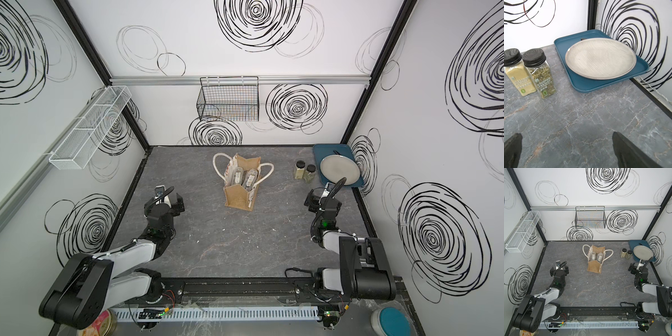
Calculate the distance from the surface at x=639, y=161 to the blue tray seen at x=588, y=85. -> 18.6 centimetres
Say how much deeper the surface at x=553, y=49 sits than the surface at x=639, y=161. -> 30.2 centimetres
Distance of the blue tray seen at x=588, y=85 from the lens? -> 24.8 centimetres
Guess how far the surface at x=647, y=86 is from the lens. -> 31.9 centimetres
